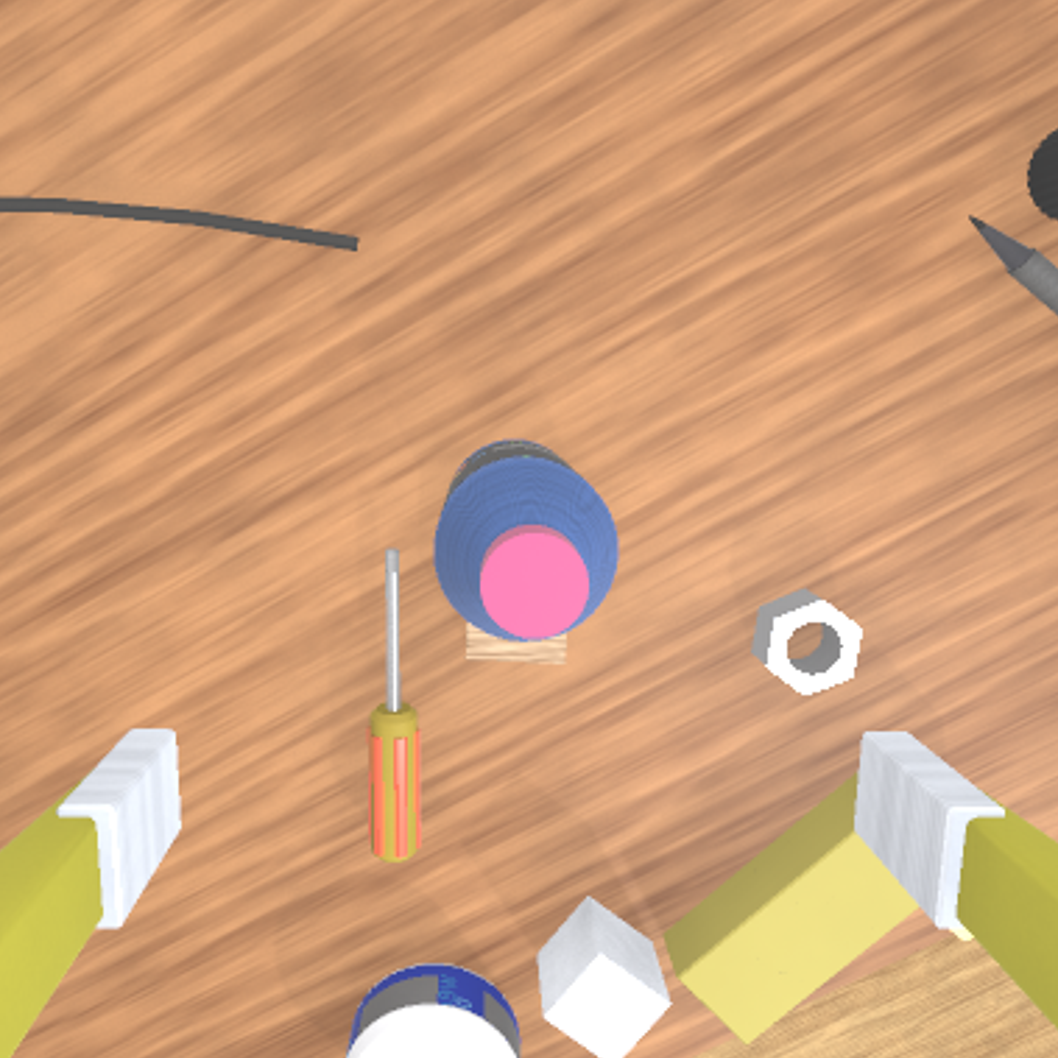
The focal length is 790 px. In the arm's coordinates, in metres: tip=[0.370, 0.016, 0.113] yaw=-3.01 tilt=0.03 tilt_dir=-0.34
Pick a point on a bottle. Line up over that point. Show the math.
Bottle: pixel (526, 559)
Spot straight below the gripper: (503, 614)
Offset right in the picture: about 0.006 m
Offset up in the picture: about 0.015 m
Picture right, in the arm's axes = (cos(yaw), sin(yaw)) = (cos(-3.01), sin(-3.01)) = (-0.991, -0.131)
Picture up, in the arm's axes = (-sin(yaw), cos(yaw)) = (0.131, -0.991)
Move = offset right * picture right + offset up * picture up = 0.006 * (-0.991, -0.131) + 0.015 * (0.131, -0.991) = (-0.004, -0.016) m
New position = tip + move = (0.370, 0.016) + (-0.004, -0.016) = (0.366, 0.000) m
Distance to move = sqrt((-0.004)^2 + (-0.016)^2) = 0.016 m
Already lined up (within 0.02 m)? 0.016 < 0.02, so yes
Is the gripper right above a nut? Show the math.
Nut: pixel (822, 660)
Spot straight below the gripper: (503, 614)
Offset right in the picture: about 0.148 m
Offset up in the picture: about -0.060 m
Picture right, in the arm's axes = (cos(yaw), sin(yaw)) = (cos(-3.01), sin(-3.01)) = (-0.991, -0.131)
Picture up, in the arm's axes = (-sin(yaw), cos(yaw)) = (0.131, -0.991)
Move = offset right * picture right + offset up * picture up = 0.148 * (-0.991, -0.131) + (-0.060) * (0.131, -0.991) = (-0.155, 0.040) m
New position = tip + move = (0.370, 0.016) + (-0.155, 0.040) = (0.215, 0.056) m
Distance to move = sqrt((-0.155)^2 + 0.040^2) = 0.160 m
Lined up (within 0.02 m)? 0.160 >= 0.02, so no
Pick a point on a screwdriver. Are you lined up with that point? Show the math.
Screwdriver: pixel (395, 749)
Spot straight below the gripper: (503, 614)
Offset right in the picture: about -0.045 m
Offset up in the picture: about -0.100 m
Picture right, in the arm's axes = (cos(yaw), sin(yaw)) = (cos(-3.01), sin(-3.01)) = (-0.991, -0.131)
Picture up, in the arm's axes = (-sin(yaw), cos(yaw)) = (0.131, -0.991)
Move = offset right * picture right + offset up * picture up = -0.045 * (-0.991, -0.131) + (-0.100) * (0.131, -0.991) = (0.031, 0.105) m
New position = tip + move = (0.370, 0.016) + (0.031, 0.105) = (0.401, 0.121) m
Distance to move = sqrt(0.031^2 + 0.105^2) = 0.109 m
Lined up (within 0.02 m)? 0.109 >= 0.02, so no
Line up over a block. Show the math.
Block: pixel (788, 919)
Spot straight below the gripper: (503, 614)
Offset right in the picture: about 0.133 m
Offset up in the picture: about -0.176 m
Picture right, in the arm's axes = (cos(yaw), sin(yaw)) = (cos(-3.01), sin(-3.01)) = (-0.991, -0.131)
Picture up, in the arm's axes = (-sin(yaw), cos(yaw)) = (0.131, -0.991)
Move = offset right * picture right + offset up * picture up = 0.133 * (-0.991, -0.131) + (-0.176) * (0.131, -0.991) = (-0.155, 0.157) m
New position = tip + move = (0.370, 0.016) + (-0.155, 0.157) = (0.215, 0.173) m
Distance to move = sqrt((-0.155)^2 + 0.157^2) = 0.221 m
Already lined up (within 0.02 m)? 0.221 >= 0.02, so no
